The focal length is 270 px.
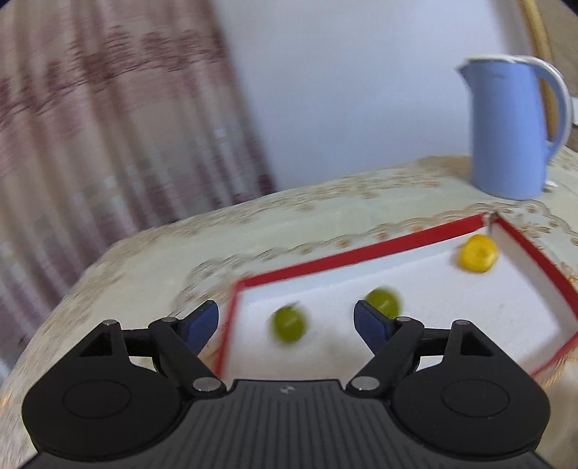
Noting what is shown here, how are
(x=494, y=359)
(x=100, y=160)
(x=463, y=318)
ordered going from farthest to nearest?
(x=100, y=160), (x=463, y=318), (x=494, y=359)

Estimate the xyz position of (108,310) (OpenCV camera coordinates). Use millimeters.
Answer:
(-305, 121, 377)

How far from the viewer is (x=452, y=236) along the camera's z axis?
26.8 cm

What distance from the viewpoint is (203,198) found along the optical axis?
107.2 cm

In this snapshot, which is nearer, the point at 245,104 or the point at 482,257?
the point at 482,257

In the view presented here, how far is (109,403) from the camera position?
0.045 metres

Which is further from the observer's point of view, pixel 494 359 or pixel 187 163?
pixel 187 163

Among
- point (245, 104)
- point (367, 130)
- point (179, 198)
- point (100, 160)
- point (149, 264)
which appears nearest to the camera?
point (149, 264)

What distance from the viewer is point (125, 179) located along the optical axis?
810 millimetres

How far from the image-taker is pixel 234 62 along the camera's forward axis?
3.478ft

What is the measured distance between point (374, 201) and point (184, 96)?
3.088 ft

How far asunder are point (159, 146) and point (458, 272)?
971mm

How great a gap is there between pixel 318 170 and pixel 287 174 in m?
0.162

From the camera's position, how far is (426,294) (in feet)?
0.773

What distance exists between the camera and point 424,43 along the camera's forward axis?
78.2 centimetres

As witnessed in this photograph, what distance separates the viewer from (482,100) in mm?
294

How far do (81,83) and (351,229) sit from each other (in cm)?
90.6

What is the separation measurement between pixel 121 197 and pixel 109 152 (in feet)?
0.529

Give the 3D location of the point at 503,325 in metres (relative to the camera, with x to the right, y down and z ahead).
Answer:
(0.189, 0.075, 0.171)

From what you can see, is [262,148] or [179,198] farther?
[262,148]

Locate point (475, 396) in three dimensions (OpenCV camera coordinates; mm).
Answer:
(46, 38, 45)

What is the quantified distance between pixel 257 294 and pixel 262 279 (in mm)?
19

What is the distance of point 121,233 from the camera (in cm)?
79.2
